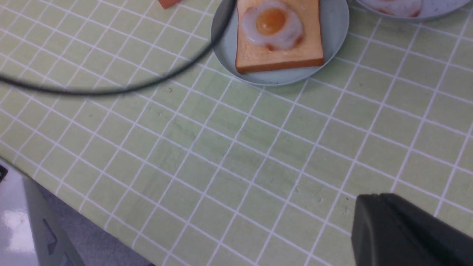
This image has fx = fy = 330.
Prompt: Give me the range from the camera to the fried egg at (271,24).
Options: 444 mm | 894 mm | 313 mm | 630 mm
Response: 444 mm

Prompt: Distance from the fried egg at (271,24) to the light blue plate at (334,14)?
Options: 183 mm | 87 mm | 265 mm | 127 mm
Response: 87 mm

